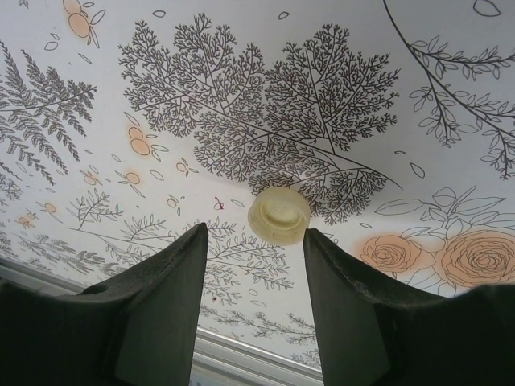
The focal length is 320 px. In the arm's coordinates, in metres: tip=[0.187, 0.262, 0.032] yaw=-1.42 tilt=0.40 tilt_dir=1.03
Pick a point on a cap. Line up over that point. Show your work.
Cap: pixel (278, 216)
Going straight down, the gripper lands at: (264, 215)
Offset right in the picture ≈ 0.007 m
Offset up in the picture ≈ -0.001 m
Picture right, in the arm's axes = (cos(yaw), sin(yaw)) = (cos(-1.42), sin(-1.42)) = (0.150, -0.989)
Picture up, in the arm's axes = (-sin(yaw), cos(yaw)) = (0.989, 0.150)
Move = offset right · picture right + offset up · picture up = 0.007 · (0.150, -0.989) + (-0.001) · (0.989, 0.150) = (0.000, -0.007) m
Target = tip + move = (0.187, 0.262) + (0.000, -0.007) = (0.187, 0.255) m
Length of the move = √(0.000² + (-0.007)²) = 0.007 m
Lined up before the move (within 0.02 m)? 0.007 < 0.02, so yes
